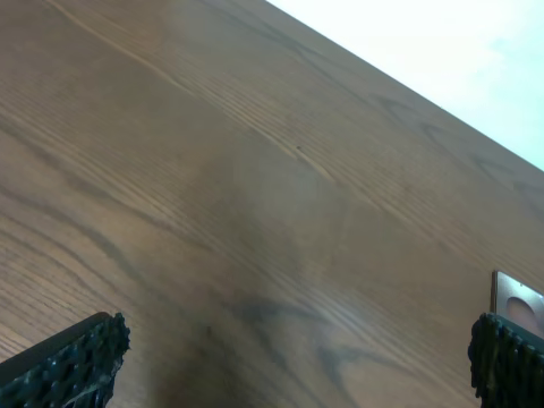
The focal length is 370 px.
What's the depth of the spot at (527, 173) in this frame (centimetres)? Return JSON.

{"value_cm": 65.0}

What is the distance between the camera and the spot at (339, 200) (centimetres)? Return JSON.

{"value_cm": 46.8}

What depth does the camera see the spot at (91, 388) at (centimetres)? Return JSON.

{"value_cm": 8.9}

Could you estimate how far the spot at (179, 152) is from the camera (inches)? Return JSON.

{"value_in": 17.1}

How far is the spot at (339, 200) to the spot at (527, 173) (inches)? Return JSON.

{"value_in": 17.1}

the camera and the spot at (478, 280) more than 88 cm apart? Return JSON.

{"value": false}

